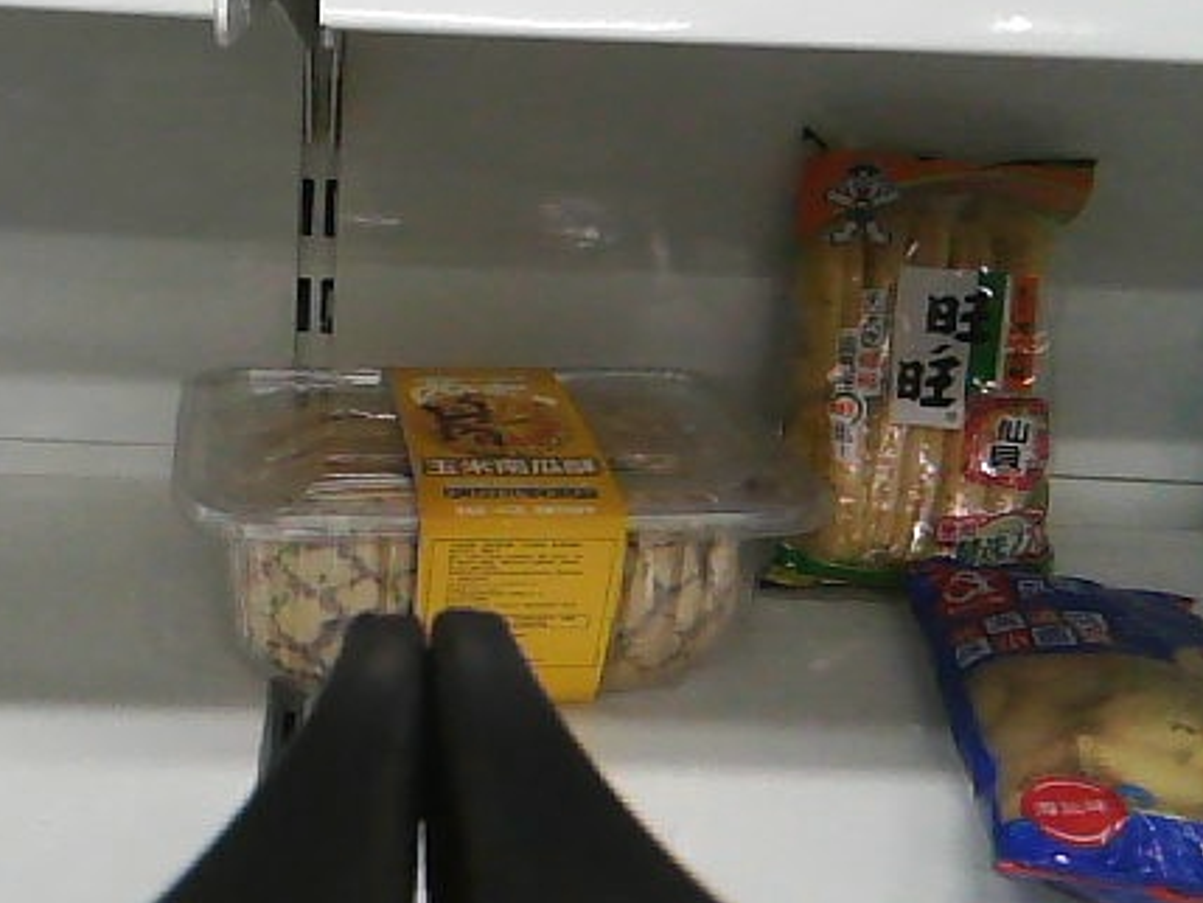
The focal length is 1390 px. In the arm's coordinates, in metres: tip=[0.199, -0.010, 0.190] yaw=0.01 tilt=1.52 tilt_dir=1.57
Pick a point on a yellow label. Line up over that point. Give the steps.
Yellow label: at (522, 503)
Spot straight below the gripper: below the image
Offset right in the image ~ 0.048 m
Offset up in the image ~ 0.320 m
Image right, in the arm's axes = (cos(yaw), sin(yaw)) = (cos(0.01), sin(0.01)) = (1.000, 0.010)
Image up, in the arm's axes = (-sin(yaw), cos(yaw)) = (-0.010, 1.000)
Move = offset right * image right + offset up * image up = 0.048 * (1.000, 0.010) + 0.320 * (-0.010, 1.000) = (0.045, 0.320) m
Goal = tip + move = (0.199, -0.010) + (0.045, 0.320) = (0.244, 0.310) m
Length of the move = sqrt(0.045**2 + 0.320**2) = 0.323 m
Lined up to begin with (within 0.02 m)? 0.323 >= 0.02, so no
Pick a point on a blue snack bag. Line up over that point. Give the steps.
Blue snack bag: at (1139, 789)
Spot straight below the gripper: below the image
Offset right in the image ~ 0.237 m
Offset up in the image ~ 0.243 m
Image right, in the arm's axes = (cos(yaw), sin(yaw)) = (cos(0.01), sin(0.01)) = (1.000, 0.010)
Image up, in the arm's axes = (-sin(yaw), cos(yaw)) = (-0.010, 1.000)
Move = offset right * image right + offset up * image up = 0.237 * (1.000, 0.010) + 0.243 * (-0.010, 1.000) = (0.235, 0.245) m
Goal = tip + move = (0.199, -0.010) + (0.235, 0.245) = (0.434, 0.235) m
Length of the move = sqrt(0.235**2 + 0.245**2) = 0.339 m
Lined up to begin with (within 0.02 m)? 0.339 >= 0.02, so no
